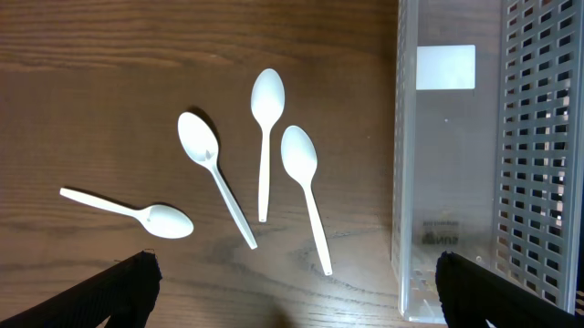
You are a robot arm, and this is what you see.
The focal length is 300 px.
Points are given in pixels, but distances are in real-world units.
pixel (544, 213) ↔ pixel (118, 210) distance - 43 centimetres
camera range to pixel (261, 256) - 33 centimetres
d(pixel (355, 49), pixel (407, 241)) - 20 centimetres
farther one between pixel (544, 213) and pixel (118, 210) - pixel (118, 210)
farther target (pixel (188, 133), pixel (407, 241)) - pixel (188, 133)
